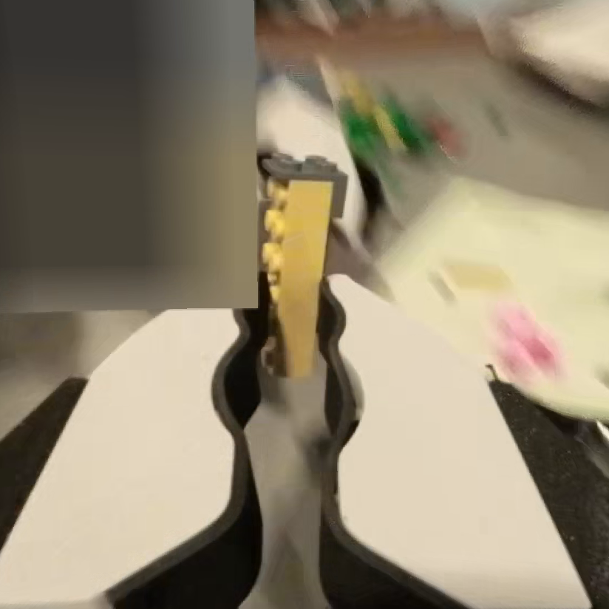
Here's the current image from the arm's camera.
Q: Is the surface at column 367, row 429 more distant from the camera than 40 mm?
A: yes
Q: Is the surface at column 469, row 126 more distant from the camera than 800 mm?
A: no
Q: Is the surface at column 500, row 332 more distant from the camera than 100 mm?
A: yes
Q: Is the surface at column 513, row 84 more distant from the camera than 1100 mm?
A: no
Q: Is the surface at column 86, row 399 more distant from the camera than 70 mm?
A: yes
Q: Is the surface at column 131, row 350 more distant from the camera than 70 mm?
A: yes
